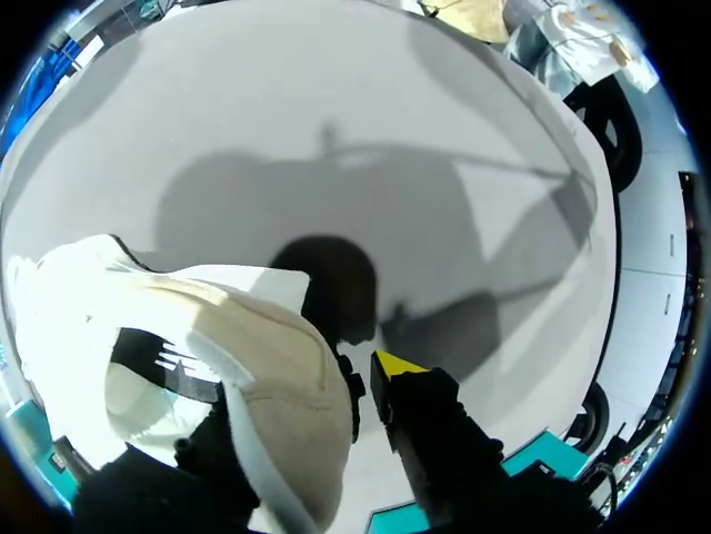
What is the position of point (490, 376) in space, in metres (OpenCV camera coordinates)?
(0.137, 0.106, 0.179)

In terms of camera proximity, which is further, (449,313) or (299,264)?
(449,313)

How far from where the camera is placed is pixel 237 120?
123 mm

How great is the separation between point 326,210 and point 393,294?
6.9 cm

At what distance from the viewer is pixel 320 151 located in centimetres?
13.6

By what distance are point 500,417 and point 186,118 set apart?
1.376 feet

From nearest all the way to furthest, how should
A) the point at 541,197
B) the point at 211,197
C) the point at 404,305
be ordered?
the point at 211,197
the point at 404,305
the point at 541,197

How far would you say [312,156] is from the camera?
0.444ft

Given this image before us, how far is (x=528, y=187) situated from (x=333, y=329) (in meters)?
0.228

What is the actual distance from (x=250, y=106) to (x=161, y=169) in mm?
76

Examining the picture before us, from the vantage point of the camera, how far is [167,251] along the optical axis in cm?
11.9

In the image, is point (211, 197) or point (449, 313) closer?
point (211, 197)

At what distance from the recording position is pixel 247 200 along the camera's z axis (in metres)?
0.129

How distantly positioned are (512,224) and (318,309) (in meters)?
0.181

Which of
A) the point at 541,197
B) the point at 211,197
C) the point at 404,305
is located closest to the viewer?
the point at 211,197

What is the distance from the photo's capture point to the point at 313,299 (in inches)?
5.57

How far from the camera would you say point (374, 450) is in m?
0.159

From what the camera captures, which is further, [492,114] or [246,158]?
[492,114]

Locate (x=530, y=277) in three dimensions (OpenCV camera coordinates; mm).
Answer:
(180, 11, 182)

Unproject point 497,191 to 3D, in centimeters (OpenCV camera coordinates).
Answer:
(12.8, -6.4, 16.7)

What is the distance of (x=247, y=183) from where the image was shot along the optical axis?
0.128m

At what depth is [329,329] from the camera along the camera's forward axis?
14.4cm

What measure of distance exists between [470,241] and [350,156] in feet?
0.354
